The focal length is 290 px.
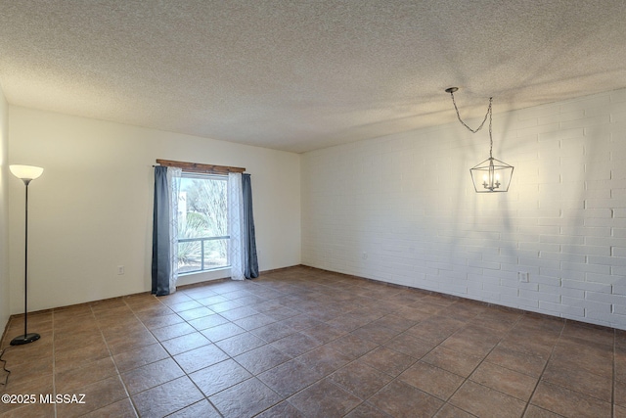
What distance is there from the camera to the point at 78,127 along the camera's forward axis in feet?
12.9

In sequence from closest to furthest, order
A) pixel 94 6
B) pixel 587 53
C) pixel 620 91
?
pixel 94 6 < pixel 587 53 < pixel 620 91

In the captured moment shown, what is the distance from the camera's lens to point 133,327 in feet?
10.6

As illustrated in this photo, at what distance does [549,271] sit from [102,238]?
228 inches

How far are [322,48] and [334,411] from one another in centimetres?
259

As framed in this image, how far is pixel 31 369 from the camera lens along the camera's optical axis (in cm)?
241

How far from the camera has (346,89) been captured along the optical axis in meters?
3.08

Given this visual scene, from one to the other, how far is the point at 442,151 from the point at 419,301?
2.21 m

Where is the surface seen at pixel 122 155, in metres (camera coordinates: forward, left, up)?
(4.28, 2.78, 0.79)

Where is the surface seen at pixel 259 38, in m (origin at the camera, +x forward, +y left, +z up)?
(2.15, 0.39, 1.25)

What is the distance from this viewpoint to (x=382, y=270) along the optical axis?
506 cm

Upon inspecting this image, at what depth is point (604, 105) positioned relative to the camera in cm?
312

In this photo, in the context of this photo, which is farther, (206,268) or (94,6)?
(206,268)

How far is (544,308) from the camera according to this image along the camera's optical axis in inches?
137

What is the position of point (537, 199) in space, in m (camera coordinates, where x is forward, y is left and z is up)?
(3.54, -2.71, 0.12)

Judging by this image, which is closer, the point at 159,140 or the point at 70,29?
the point at 70,29

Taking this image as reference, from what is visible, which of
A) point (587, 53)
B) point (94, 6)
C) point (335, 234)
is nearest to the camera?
point (94, 6)

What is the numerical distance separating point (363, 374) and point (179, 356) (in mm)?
1611

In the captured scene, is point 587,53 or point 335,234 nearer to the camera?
point 587,53

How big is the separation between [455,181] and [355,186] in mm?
1786

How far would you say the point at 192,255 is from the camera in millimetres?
5074

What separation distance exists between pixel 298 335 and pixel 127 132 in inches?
148

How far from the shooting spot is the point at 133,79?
2.83m
